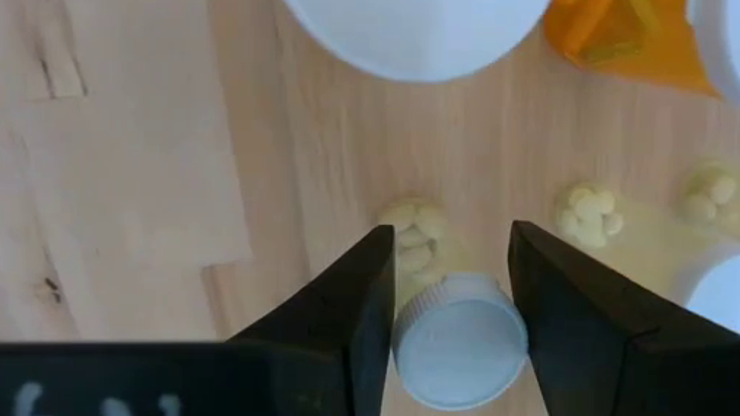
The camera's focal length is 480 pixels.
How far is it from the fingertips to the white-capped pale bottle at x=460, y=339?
approximately 2.4 centimetres
